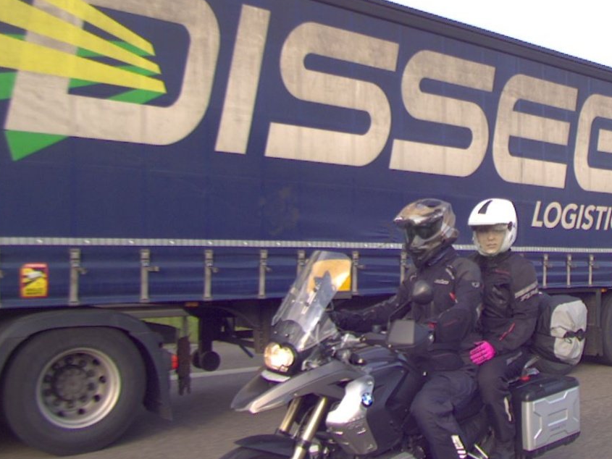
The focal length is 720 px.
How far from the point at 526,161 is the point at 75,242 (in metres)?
5.12

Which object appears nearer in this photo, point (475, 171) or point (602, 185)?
point (475, 171)

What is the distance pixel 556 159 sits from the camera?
8626 mm

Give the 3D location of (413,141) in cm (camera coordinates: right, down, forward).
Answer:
(113, -88, 742)

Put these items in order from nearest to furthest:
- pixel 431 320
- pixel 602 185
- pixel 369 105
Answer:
pixel 431 320 → pixel 369 105 → pixel 602 185

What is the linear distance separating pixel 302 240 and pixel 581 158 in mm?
4282

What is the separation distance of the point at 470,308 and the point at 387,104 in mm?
3750

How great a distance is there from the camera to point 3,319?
7.03m

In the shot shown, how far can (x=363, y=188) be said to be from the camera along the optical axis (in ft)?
23.2

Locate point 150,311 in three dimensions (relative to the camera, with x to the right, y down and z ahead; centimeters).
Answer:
(-155, 81, 765)

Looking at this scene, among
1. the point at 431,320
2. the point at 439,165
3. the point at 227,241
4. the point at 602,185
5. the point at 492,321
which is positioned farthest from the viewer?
the point at 602,185

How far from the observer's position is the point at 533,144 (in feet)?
27.5

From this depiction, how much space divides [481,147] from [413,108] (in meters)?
1.04

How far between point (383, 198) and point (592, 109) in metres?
3.69

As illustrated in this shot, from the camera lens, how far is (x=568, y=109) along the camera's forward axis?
874cm

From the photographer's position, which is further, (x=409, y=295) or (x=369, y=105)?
(x=369, y=105)

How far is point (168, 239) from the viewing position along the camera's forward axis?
239 inches

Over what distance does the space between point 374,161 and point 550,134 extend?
2750mm

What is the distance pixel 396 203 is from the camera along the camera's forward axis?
7.30 metres

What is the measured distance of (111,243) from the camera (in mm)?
5849

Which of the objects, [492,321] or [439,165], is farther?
[439,165]

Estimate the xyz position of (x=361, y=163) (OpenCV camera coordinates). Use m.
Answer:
(0.55, -0.62, 7.08)

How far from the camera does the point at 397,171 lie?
24.0ft
